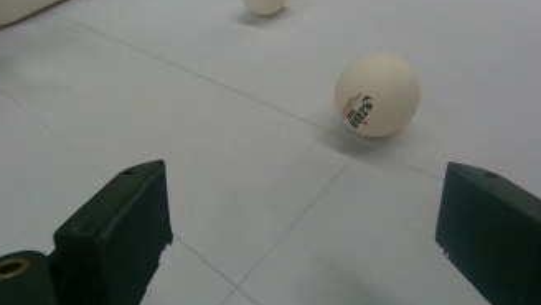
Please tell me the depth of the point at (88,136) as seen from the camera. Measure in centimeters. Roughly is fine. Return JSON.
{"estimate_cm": 22}
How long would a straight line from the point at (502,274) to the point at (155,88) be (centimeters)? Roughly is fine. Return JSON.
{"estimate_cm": 22}
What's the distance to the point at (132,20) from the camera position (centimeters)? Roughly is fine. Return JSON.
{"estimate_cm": 33}
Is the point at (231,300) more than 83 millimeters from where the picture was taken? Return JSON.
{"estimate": true}
